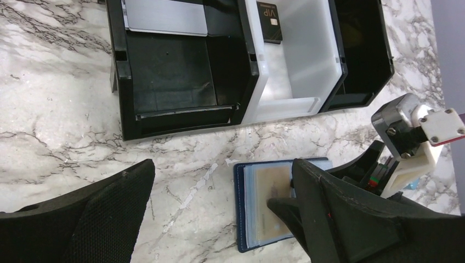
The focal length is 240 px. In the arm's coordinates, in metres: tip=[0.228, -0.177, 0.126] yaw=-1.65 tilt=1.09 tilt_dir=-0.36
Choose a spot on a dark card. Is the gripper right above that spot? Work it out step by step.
Dark card: pixel (270, 23)
Where the gripper would land: (174, 166)
Offset right in the image ≈ 0.124 m
Offset up in the image ≈ 0.197 m
Image right, in the arm's axes = (cos(yaw), sin(yaw)) = (cos(-1.65), sin(-1.65)) = (-0.079, -0.997)
Image up, in the arm's axes = (-sin(yaw), cos(yaw)) = (0.997, -0.079)
Move = offset right × image right + offset up × image up = 0.124 × (-0.079, -0.997) + 0.197 × (0.997, -0.079) = (0.187, -0.139) m
New position = tip + move = (0.228, -0.177) + (0.187, -0.139) = (0.415, -0.316) m
Distance to move = √(0.187² + (-0.139)²) = 0.233 m
Lined up (within 0.02 m)? 0.233 ≥ 0.02, so no
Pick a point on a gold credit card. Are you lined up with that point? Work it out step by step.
Gold credit card: pixel (272, 177)
Where the gripper would land: (174, 166)
Offset right in the image ≈ 0.122 m
Offset up in the image ≈ -0.013 m
Image right, in the arm's axes = (cos(yaw), sin(yaw)) = (cos(-1.65), sin(-1.65)) = (-0.079, -0.997)
Image up, in the arm's axes = (-sin(yaw), cos(yaw)) = (0.997, -0.079)
Move = offset right × image right + offset up × image up = 0.122 × (-0.079, -0.997) + (-0.013) × (0.997, -0.079) = (-0.023, -0.121) m
New position = tip + move = (0.228, -0.177) + (-0.023, -0.121) = (0.205, -0.298) m
Distance to move = √((-0.023)² + (-0.121)²) = 0.123 m
Lined up (within 0.02 m)? 0.123 ≥ 0.02, so no
